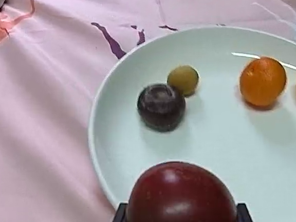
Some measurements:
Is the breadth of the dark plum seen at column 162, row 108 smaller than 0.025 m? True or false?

False.

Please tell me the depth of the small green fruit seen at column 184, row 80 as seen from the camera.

Approximately 0.282 m.

